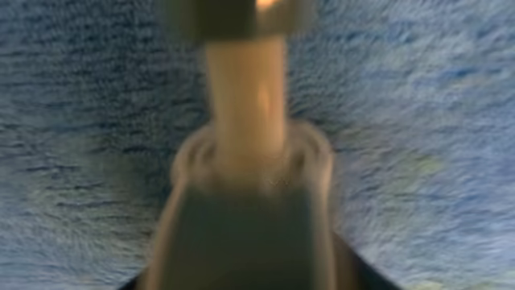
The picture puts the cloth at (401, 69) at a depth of 6 cm.
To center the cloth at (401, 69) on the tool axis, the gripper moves 4 cm to the right and 6 cm up.
